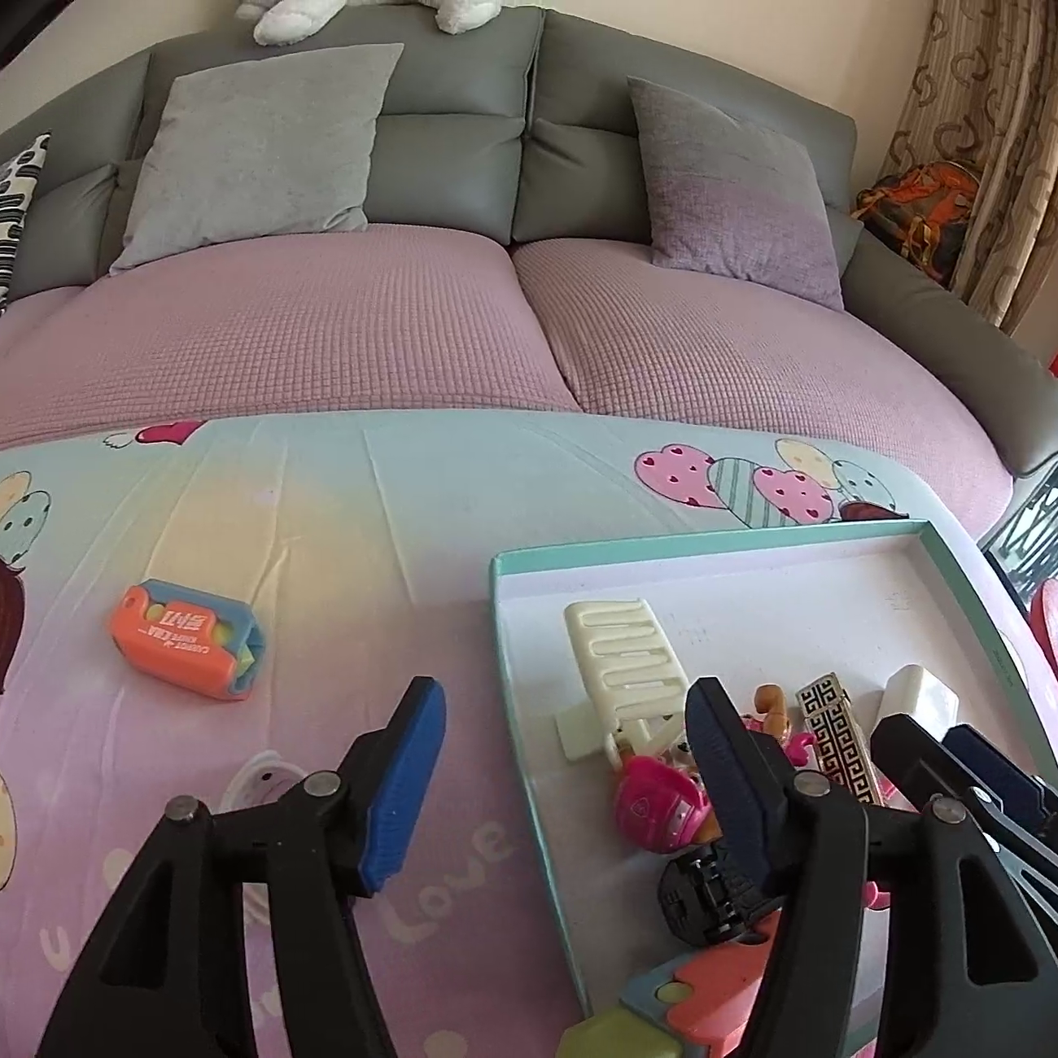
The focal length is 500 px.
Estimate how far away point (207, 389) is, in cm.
28.2
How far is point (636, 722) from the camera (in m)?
0.134
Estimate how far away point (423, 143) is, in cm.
56.3
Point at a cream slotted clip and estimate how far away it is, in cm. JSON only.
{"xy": [634, 677], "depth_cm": 14.4}
